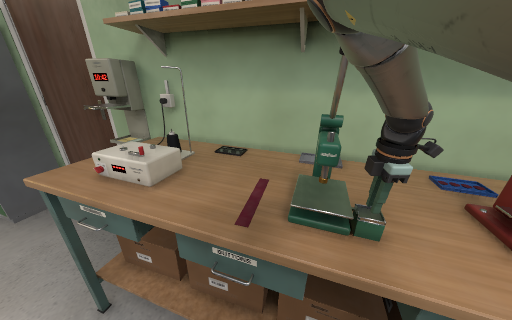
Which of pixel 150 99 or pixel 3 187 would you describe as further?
pixel 3 187

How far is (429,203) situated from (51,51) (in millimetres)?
2495

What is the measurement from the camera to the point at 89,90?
1.430 metres

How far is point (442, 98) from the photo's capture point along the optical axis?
0.761 m

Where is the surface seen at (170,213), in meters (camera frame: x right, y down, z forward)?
(-0.253, 0.158, 0.544)

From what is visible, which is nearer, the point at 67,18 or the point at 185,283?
the point at 185,283

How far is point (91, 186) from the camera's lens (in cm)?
67.5

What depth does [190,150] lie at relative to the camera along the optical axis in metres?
0.978

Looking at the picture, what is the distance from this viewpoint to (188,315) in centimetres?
82.7

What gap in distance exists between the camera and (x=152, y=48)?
1105mm

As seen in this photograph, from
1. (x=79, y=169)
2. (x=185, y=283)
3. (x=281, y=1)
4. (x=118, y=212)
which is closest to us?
(x=118, y=212)

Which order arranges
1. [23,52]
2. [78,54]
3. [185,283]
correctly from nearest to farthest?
[185,283] → [78,54] → [23,52]

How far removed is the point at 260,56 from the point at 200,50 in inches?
13.81

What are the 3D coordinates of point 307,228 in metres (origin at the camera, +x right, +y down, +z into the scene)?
(0.139, 0.185, 0.497)

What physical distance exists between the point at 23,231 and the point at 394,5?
2.661 metres

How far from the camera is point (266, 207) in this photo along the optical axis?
1.897 feet

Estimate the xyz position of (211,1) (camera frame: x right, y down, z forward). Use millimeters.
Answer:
(-183, -653, 757)

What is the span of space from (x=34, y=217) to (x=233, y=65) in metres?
2.391

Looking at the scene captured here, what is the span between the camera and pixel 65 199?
68.7 centimetres

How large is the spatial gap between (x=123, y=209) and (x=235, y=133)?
706mm

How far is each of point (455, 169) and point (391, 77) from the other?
3.147ft

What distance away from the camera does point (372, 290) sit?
370 mm
